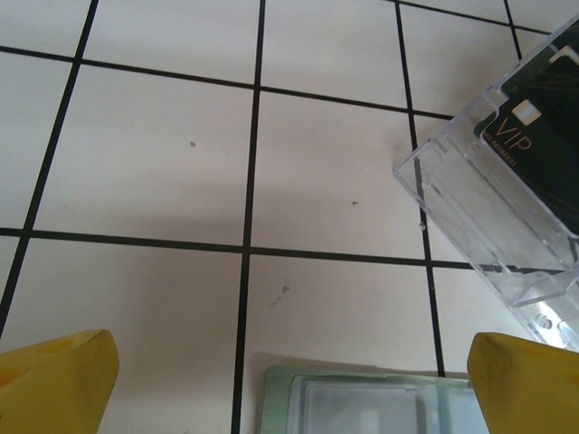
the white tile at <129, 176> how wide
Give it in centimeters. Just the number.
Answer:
9.3
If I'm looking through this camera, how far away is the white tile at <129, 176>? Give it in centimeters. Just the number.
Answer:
17.8
